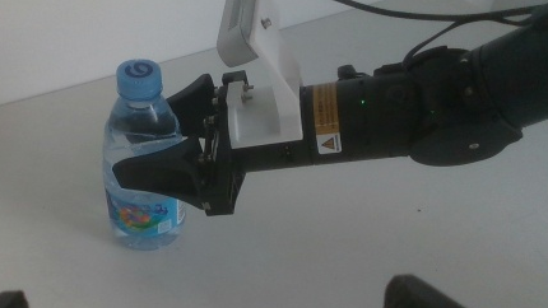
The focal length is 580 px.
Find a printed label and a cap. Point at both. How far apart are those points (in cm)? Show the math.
Printed label: pixel (326, 111), depth: about 34.7 cm
Cap: pixel (139, 70), depth: about 39.1 cm
Gap in the image plane: about 12.2 cm
Depth gap = 39.1 - 34.7 = 4.4 cm
Straight-line distance = sqrt(gap in the image plane^2 + depth gap^2) = sqrt(12.2^2 + 4.4^2) = 13.0 cm
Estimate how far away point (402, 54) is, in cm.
71.0
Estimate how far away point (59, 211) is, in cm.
51.9
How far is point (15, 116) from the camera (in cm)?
62.1
